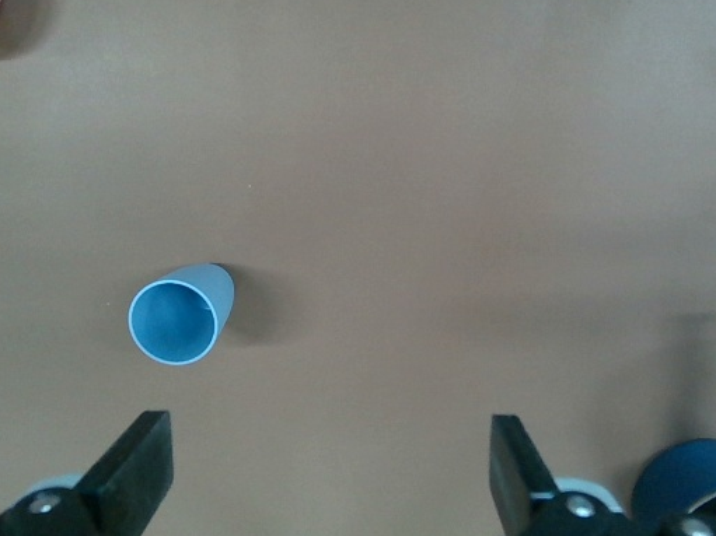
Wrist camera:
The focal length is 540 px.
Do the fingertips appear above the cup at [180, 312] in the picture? no
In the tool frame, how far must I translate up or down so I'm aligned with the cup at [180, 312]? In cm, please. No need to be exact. down: 6 centimetres
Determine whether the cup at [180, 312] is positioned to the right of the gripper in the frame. no
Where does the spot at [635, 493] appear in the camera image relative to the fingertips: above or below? below
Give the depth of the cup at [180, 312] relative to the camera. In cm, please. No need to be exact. approx. 54 centimetres
